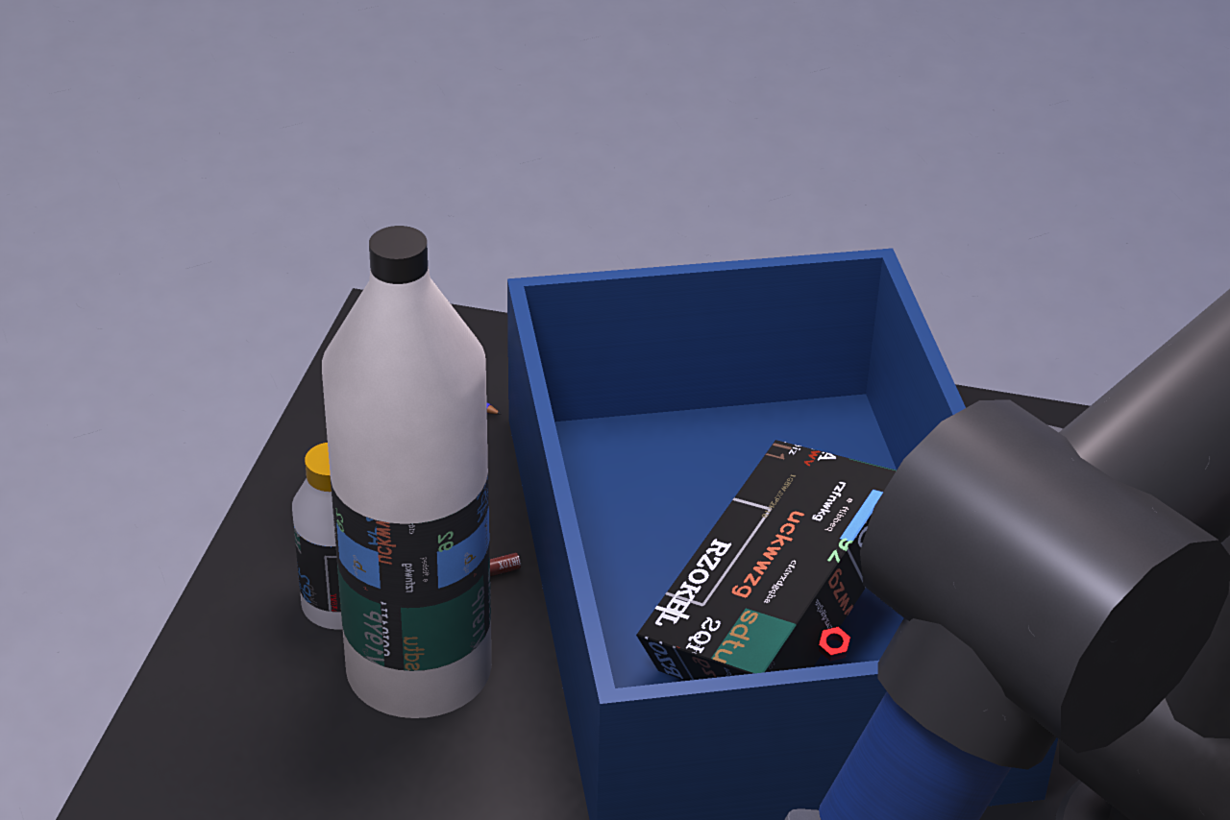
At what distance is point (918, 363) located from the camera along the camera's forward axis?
1394 mm

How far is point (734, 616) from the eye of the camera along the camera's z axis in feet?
4.18

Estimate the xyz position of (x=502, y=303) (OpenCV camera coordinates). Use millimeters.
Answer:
(-135, -127, 2616)

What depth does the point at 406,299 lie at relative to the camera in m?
1.13

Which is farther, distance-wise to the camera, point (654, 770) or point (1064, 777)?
point (1064, 777)

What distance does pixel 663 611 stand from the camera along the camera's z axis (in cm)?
129.9

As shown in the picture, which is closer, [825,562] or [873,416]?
[825,562]

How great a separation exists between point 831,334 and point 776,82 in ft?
5.22

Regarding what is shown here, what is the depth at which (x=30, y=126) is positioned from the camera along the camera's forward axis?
289.7 centimetres

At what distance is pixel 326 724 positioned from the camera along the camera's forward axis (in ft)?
4.21

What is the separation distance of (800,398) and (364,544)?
0.42m

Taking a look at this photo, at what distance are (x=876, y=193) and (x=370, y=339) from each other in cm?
176.1

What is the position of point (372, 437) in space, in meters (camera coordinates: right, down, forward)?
(-0.128, 0.014, 1.154)

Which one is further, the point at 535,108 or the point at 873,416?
the point at 535,108

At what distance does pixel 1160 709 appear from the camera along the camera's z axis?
1.11 meters

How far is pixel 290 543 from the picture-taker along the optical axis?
1402mm

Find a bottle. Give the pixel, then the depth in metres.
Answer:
(409,488), 1.174 metres

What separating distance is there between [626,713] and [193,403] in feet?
4.61
